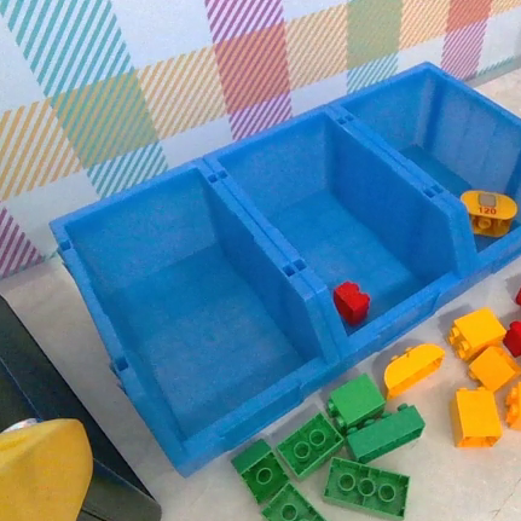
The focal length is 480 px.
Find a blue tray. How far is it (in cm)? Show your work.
Position in the image: (209, 268)
Opposite edges: (264, 133), (386, 342)
Size in pixels = √((386 - 264)² + (342 - 133)²) = 242 px
Actual size ≈ 24.6 cm
Depth = focal length · actual size / size in pixels = 480 · 24.6 / 242 = 48.8 cm
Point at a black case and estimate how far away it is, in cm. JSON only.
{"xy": [12, 381], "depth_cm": 23.0}
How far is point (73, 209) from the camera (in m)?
0.540
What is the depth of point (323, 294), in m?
0.374
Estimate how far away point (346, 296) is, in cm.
46.3
